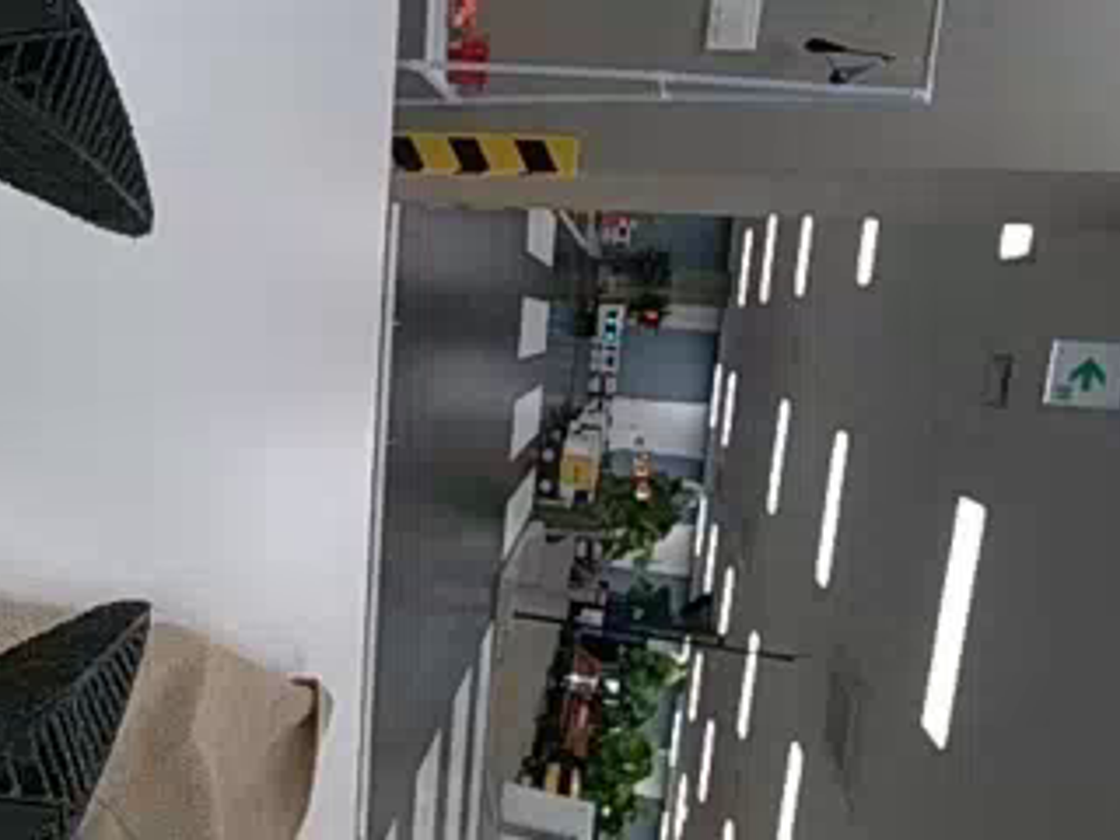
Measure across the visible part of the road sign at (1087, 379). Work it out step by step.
True size ≈ 22.2 cm
Edge pixels: (1085, 409), (1090, 346)
Apparent size = sqrt((1090 - 1085)^2 + (409 - 346)^2) = 63 px
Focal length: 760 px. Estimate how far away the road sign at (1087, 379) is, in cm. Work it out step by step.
Distance from the camera = focal length * true size / apparent size = 760 * 22.2 / 63 = 267.8 cm
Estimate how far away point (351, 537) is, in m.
0.58
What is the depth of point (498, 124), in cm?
210.8
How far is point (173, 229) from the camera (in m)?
0.33
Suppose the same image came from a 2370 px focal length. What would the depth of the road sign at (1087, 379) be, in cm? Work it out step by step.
Distance from the camera = focal length * true size / apparent size = 2370 * 22.2 / 63 = 835.1 cm
